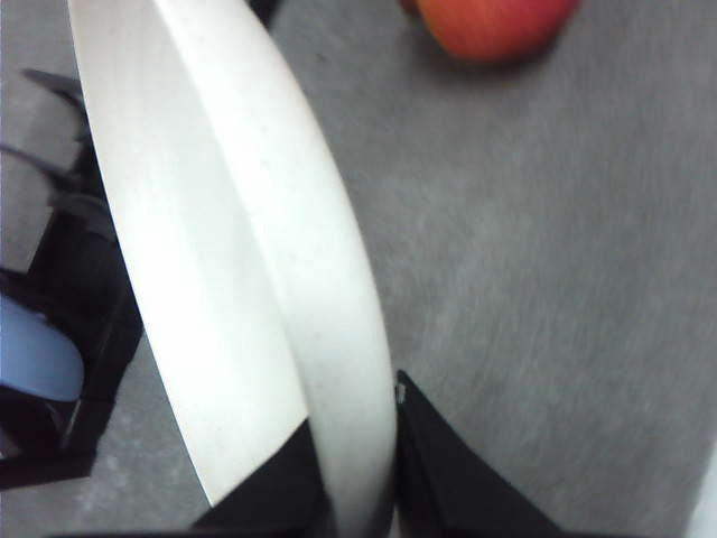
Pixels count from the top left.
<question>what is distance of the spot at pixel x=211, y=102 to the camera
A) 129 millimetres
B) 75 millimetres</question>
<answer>B</answer>
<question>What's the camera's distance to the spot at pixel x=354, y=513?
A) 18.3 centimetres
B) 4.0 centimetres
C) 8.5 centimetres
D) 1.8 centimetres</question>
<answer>C</answer>
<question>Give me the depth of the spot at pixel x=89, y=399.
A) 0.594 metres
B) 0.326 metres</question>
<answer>B</answer>
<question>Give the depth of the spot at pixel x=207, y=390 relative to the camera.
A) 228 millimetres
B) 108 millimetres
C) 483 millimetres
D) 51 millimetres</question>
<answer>A</answer>
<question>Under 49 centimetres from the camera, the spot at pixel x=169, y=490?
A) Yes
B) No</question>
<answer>A</answer>
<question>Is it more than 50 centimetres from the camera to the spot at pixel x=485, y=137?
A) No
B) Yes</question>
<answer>A</answer>
